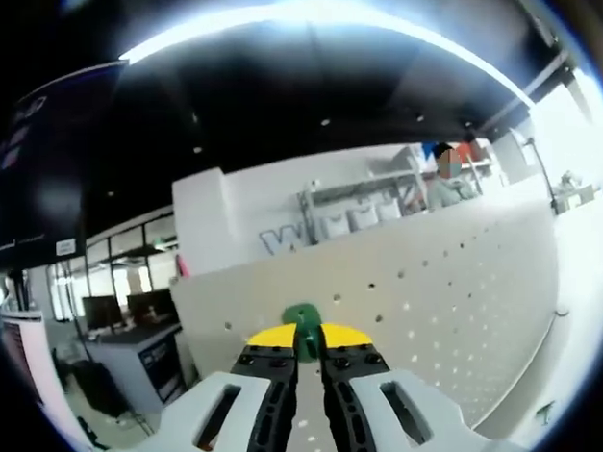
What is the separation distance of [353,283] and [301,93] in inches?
89.82

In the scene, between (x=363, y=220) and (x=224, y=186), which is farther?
(x=224, y=186)

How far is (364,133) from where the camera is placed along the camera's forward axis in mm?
2646

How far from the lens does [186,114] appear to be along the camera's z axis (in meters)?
1.677

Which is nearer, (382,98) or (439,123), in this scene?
(382,98)

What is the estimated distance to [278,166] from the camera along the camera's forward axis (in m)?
2.750

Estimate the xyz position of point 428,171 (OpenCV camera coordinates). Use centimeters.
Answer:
(178.2, -77.1, 241.0)

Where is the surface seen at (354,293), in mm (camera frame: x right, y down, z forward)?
(36, 46, 131)

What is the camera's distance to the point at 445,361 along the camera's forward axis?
0.124 m

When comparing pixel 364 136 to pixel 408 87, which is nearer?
pixel 408 87

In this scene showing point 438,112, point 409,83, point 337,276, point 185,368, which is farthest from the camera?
point 438,112

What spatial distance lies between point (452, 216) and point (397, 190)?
292.1cm

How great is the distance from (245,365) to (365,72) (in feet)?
8.292

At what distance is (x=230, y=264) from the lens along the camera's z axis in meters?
2.283

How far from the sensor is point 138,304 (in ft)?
7.123

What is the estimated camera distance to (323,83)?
1.801m

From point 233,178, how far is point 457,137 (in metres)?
4.329

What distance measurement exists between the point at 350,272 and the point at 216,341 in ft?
0.348

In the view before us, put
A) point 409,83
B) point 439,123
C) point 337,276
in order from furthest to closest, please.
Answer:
point 439,123
point 409,83
point 337,276

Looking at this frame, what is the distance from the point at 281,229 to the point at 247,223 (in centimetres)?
44.7

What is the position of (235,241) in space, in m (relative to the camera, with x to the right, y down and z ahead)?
(-0.817, 0.194, 2.425)

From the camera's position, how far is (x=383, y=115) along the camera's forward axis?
93.95 inches

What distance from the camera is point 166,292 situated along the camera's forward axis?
231.0cm
